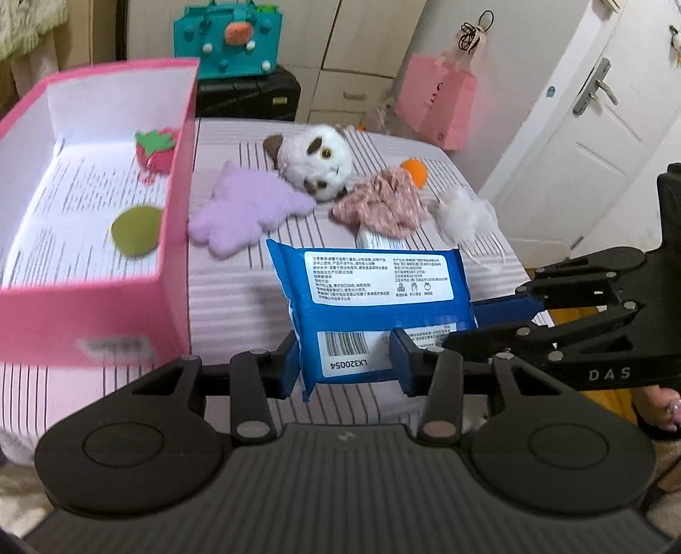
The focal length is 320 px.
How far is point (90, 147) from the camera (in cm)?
27.7
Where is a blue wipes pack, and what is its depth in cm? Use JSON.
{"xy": [348, 298], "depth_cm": 16.6}
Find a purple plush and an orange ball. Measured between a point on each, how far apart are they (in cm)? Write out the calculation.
Purple plush: pixel (249, 203), depth ≈ 26.0 cm
Orange ball: pixel (417, 168), depth ≈ 37.9 cm
Offset across the image ≈ 18.4 cm
Depth offset = 37.9 − 26.0 = 11.9 cm
Straight-line distance = √(offset across the image² + depth offset²) = √(18.4² + 11.9²) = 21.9 cm
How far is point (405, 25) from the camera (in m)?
0.959
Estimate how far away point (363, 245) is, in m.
0.297
